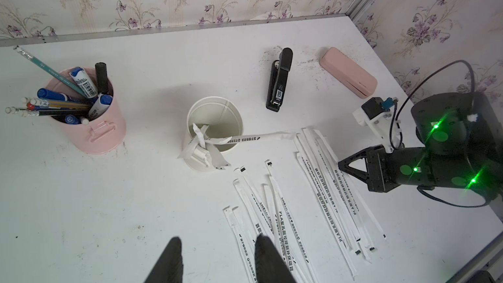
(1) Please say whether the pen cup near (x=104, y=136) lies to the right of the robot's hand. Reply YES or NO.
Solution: NO
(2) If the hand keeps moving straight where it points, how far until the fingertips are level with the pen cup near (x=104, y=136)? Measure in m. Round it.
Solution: 0.25 metres
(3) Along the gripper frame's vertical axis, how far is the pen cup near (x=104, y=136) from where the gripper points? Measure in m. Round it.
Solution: 0.09 metres down
